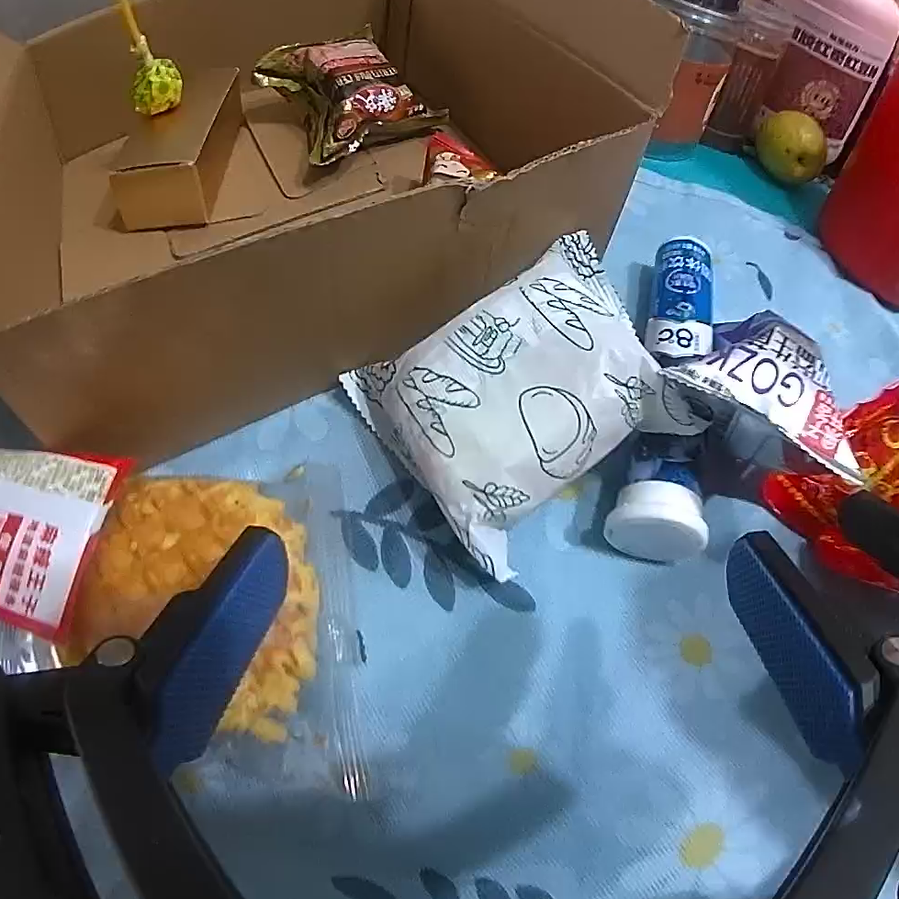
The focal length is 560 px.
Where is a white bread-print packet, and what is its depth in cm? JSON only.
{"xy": [514, 393], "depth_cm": 15.8}
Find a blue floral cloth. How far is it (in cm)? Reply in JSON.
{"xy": [504, 807], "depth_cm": 12.3}
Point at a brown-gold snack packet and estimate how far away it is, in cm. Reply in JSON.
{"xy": [348, 103], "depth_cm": 24.6}
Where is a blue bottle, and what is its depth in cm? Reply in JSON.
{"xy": [673, 320], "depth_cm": 21.5}
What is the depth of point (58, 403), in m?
0.12
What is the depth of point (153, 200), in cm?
21.2
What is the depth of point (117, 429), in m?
0.14
